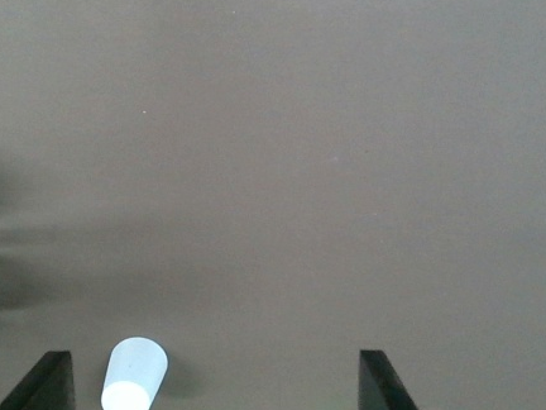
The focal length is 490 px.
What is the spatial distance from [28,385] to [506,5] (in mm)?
603

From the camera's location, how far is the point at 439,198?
615 mm

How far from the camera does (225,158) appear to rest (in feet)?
1.898

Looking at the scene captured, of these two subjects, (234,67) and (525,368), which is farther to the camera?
(525,368)

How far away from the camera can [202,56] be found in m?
0.543

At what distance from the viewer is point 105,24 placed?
524 millimetres

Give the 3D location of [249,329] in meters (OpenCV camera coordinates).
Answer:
(-0.032, 0.164, 0.646)

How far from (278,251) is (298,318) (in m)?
0.099

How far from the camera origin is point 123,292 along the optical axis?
616 mm

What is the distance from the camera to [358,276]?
63.7cm

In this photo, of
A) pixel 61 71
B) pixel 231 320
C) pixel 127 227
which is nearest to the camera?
pixel 61 71

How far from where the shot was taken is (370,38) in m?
0.553

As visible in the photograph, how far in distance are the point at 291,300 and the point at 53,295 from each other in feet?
1.002

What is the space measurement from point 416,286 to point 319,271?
0.425 ft

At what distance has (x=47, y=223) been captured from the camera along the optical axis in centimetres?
58.2

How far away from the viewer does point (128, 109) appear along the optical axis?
55.2 centimetres

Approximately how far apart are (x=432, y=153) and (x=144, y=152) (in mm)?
343

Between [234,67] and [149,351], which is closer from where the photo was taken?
[234,67]

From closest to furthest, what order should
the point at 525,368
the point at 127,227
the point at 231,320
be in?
the point at 127,227
the point at 231,320
the point at 525,368

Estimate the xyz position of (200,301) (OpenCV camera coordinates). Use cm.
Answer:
(-9.4, 12.5, 62.9)

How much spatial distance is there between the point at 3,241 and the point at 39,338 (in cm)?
14.0

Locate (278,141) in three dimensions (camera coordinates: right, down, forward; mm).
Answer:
(6, -75, 578)

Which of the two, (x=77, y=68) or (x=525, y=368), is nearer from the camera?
(x=77, y=68)
